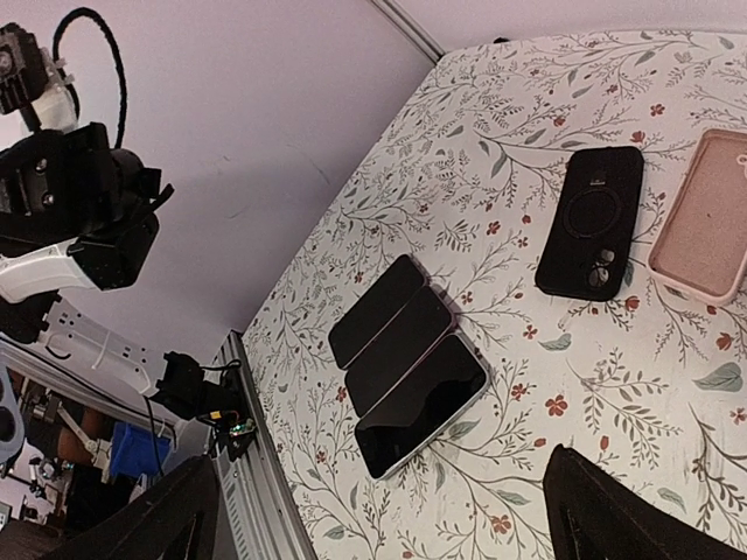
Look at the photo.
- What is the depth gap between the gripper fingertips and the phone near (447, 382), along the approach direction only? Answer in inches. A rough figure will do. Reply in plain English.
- Along the tool axis, the phone near (447, 382) sits beyond the tool tip by 8 inches.
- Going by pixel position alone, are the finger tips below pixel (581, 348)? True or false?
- True.
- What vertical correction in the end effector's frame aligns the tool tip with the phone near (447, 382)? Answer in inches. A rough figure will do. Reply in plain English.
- The TCP, moving up or down in gripper coordinates to center on the phone near (447, 382), needs to go 5 inches down.
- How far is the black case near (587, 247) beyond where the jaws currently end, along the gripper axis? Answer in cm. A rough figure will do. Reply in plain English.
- Along the gripper's pointing direction, the black case near (587, 247) lies ahead of the fingertips by 21 centimeters.
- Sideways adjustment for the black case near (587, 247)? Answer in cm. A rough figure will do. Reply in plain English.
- I need to move sideways to line up with the black case near (587, 247), and the move is 17 centimeters to the right.
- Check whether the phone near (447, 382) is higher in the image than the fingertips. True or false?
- True.
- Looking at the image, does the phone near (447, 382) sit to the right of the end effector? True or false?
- True.
